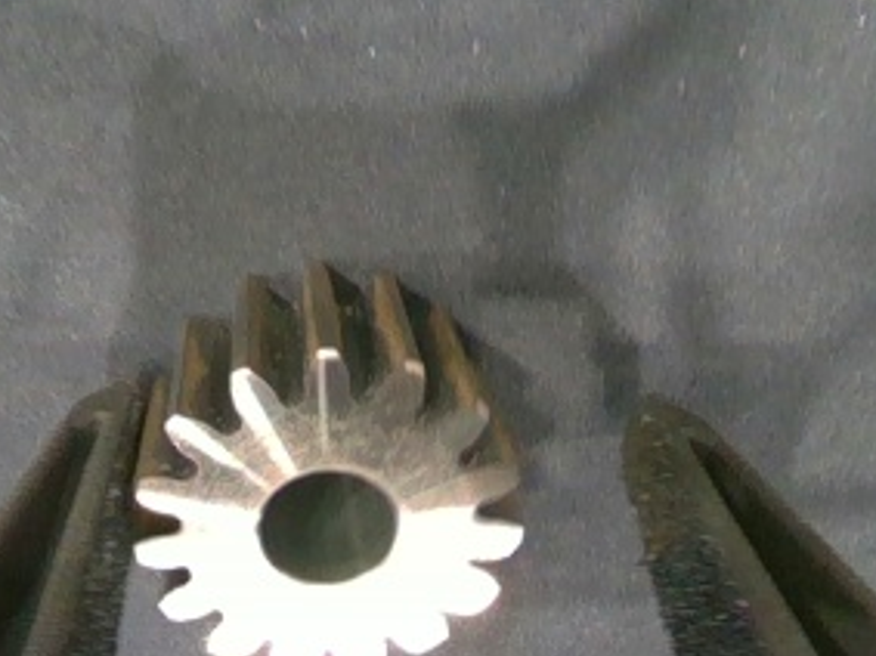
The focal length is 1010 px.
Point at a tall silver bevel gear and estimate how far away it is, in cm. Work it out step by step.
Position in the image: (320, 515)
Endpoints: (140, 471), (518, 471)
Apparent size = 518 − 140 = 378 px
Real size ≈ 4.3 cm
Distance = focal length × real size ÷ apparent size = 1010 × 4.3 ÷ 378 = 11.5 cm
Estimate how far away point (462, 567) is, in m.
0.12
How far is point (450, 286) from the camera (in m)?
0.12
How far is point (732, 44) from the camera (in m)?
0.11
